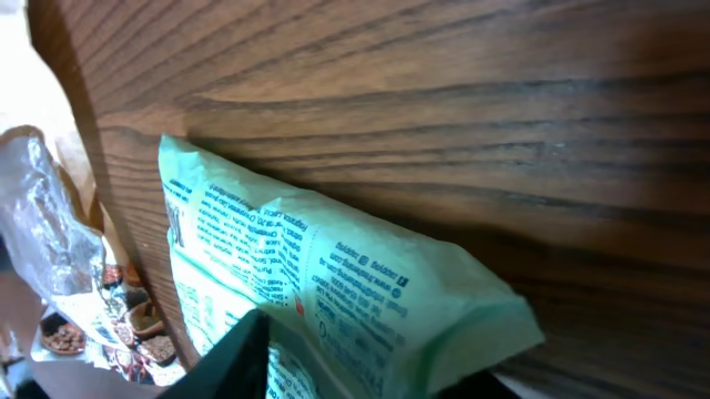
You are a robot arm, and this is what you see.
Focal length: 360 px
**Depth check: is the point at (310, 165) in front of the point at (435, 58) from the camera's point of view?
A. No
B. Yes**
A.

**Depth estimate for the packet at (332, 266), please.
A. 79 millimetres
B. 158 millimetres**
A.

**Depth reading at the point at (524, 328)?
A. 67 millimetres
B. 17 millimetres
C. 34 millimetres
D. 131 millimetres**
A.

